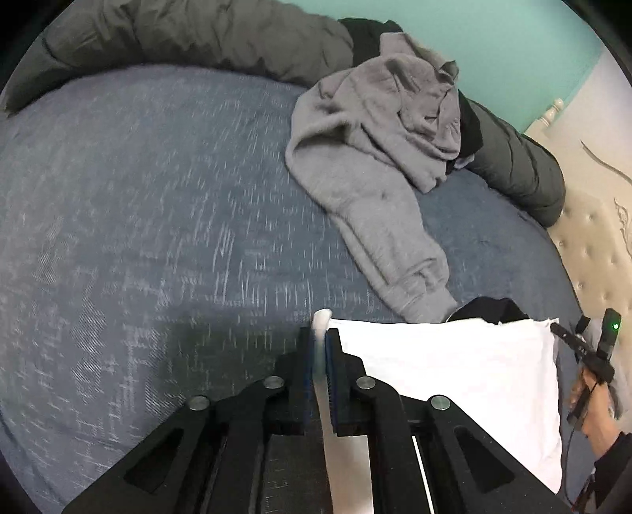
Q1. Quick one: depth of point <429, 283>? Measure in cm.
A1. approximately 20.1 centimeters

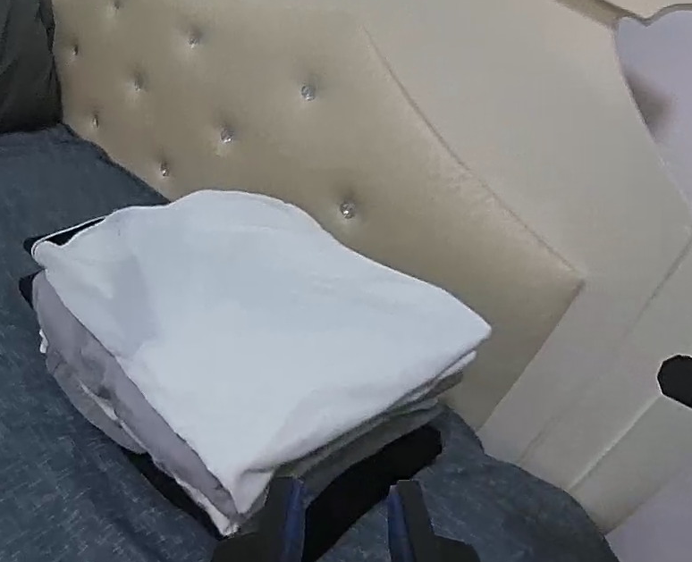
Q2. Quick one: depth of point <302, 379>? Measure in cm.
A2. approximately 33.5 centimeters

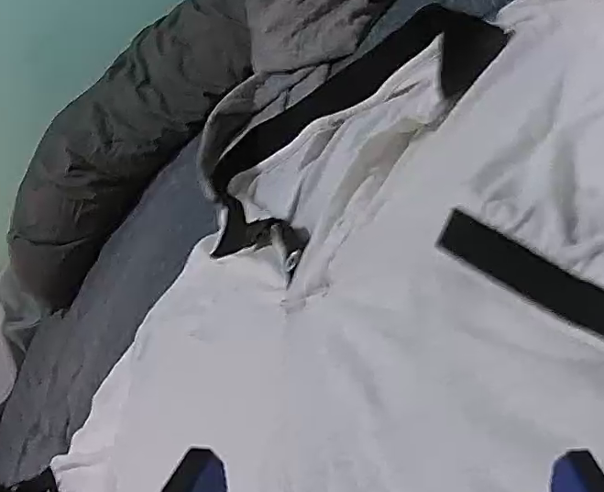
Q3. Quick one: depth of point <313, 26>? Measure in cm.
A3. approximately 60.0 centimeters

